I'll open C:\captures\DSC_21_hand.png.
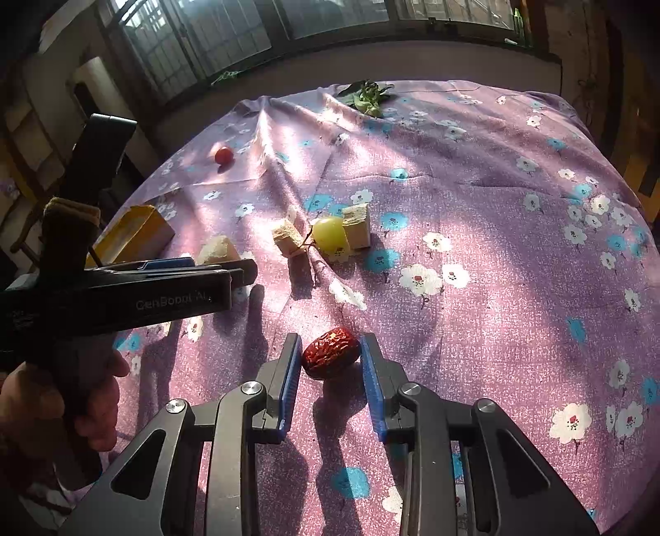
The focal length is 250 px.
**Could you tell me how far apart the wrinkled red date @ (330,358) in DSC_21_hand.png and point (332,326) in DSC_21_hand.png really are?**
1.4 in or so.

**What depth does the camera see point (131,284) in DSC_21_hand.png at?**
It's 3.2 in away.

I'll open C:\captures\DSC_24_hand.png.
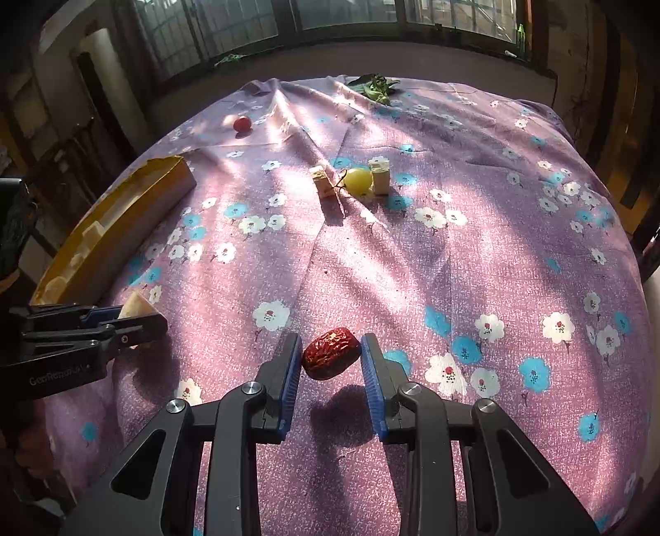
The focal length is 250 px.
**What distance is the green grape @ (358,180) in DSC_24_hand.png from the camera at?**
That's 8.1 in.

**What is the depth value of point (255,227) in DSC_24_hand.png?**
8.4 in, roughly.

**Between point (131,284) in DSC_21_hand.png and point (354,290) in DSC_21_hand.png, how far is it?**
~5.0 in

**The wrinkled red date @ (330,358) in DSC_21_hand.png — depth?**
About 4.4 in from the camera.

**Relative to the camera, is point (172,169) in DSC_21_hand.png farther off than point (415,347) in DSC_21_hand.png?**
Yes

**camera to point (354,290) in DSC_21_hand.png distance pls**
Depth: 6.3 in.

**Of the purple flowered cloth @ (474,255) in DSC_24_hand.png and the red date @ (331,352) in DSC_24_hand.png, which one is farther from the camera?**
Probably the purple flowered cloth.

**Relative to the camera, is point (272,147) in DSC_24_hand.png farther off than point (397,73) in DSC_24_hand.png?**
No

